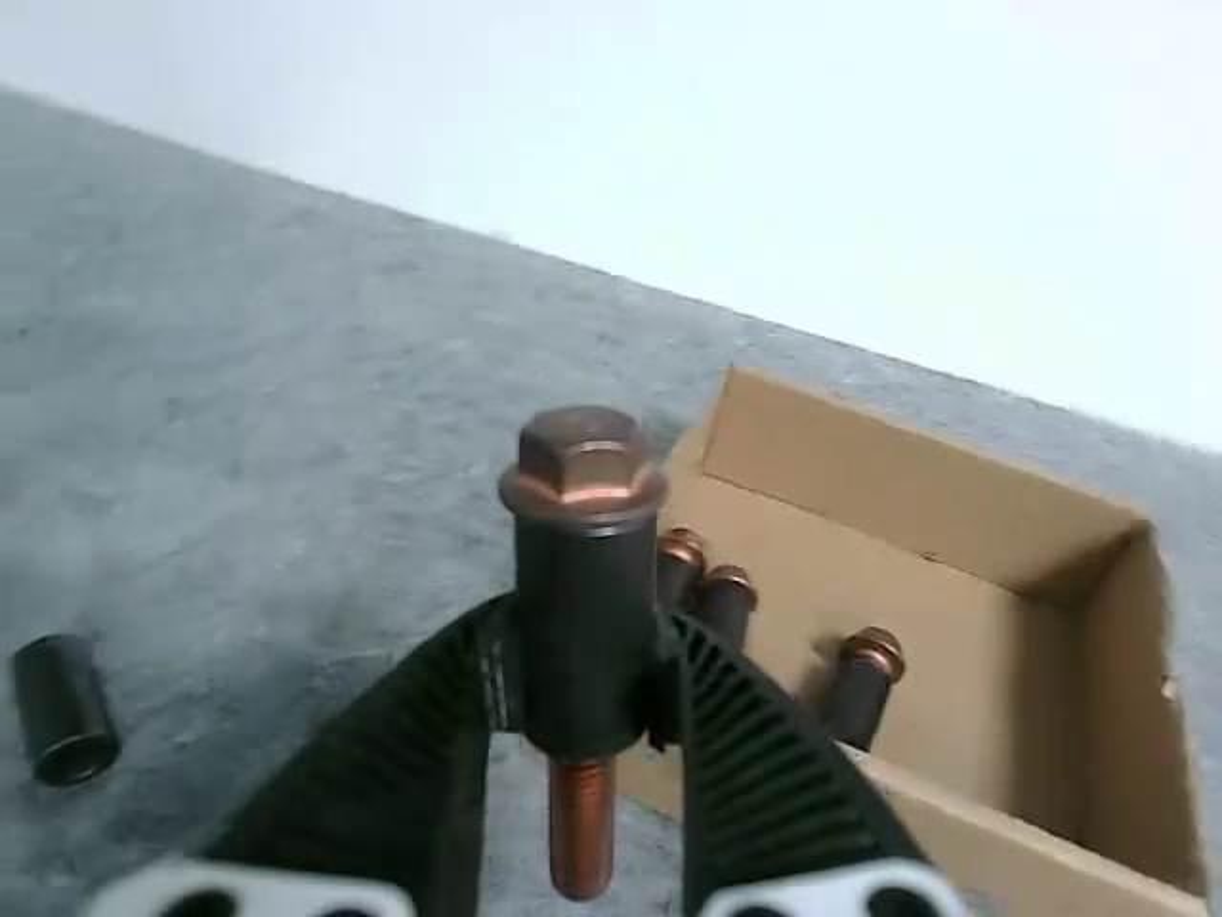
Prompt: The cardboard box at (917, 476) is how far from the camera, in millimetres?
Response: Maybe 309 mm.

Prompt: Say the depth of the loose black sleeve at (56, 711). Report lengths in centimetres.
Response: I'd say 20.1 cm.

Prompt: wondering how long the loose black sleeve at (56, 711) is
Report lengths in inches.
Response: 1.5 in.

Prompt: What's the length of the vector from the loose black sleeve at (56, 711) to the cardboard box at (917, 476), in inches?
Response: That's roughly 10.4 in.

